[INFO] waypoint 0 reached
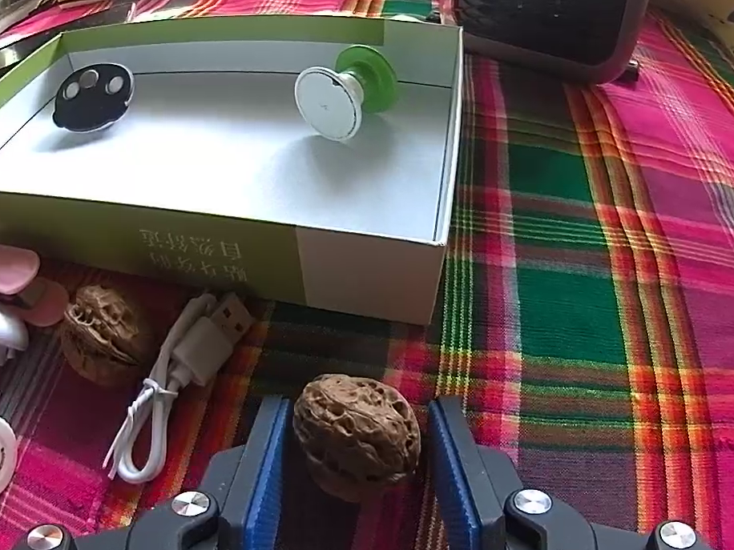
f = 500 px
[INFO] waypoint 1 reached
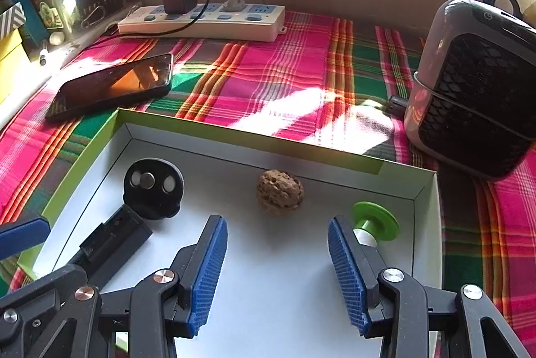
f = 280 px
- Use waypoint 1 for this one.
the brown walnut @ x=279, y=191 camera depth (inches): 6.3
